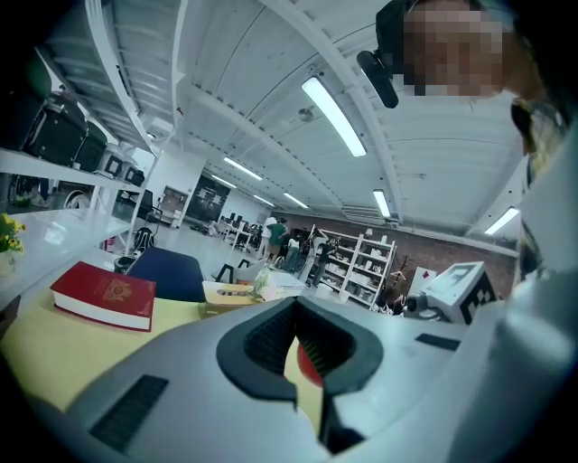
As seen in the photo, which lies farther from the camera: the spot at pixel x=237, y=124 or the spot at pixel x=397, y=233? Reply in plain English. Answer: The more distant is the spot at pixel x=397, y=233.
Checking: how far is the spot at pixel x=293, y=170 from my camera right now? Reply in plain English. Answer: Close to 3.49 meters.
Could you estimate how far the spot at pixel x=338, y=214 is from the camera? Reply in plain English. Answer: I'd say 4.81 meters.
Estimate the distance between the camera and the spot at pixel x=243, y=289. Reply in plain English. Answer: 0.47 meters.
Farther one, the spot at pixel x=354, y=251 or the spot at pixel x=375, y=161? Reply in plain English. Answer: The spot at pixel x=354, y=251 sits farther back.
